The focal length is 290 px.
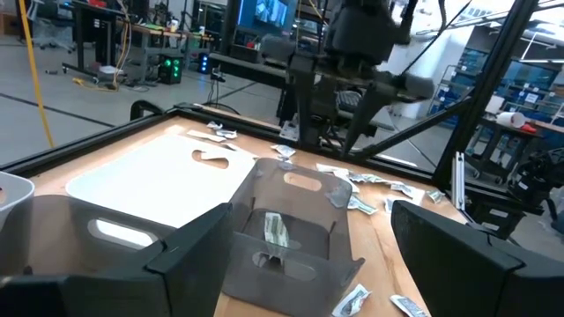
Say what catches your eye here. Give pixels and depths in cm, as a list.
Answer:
- strip [276, 231]: 37.4 cm

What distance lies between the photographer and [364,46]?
24.8 centimetres

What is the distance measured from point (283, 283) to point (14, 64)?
15.210ft

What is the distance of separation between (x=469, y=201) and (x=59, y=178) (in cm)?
81.8

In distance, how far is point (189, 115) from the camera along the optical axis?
752 millimetres

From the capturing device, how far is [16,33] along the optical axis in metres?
3.888

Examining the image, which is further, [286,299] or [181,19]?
[181,19]

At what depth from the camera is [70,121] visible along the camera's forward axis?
238.7 centimetres

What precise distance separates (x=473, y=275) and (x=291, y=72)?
251mm

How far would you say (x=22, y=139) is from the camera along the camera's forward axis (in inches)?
77.06

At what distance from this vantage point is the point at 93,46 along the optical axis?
3.826 meters

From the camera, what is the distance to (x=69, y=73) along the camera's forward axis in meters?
3.516

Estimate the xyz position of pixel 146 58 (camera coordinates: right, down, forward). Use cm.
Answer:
(-185.2, -138.3, 380.9)

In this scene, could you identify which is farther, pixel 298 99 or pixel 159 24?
pixel 159 24

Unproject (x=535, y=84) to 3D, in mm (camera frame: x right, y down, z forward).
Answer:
(3489, -1075, 3924)

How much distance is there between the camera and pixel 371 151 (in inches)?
29.41

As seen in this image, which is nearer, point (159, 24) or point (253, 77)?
point (253, 77)

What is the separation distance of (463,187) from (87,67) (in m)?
4.246
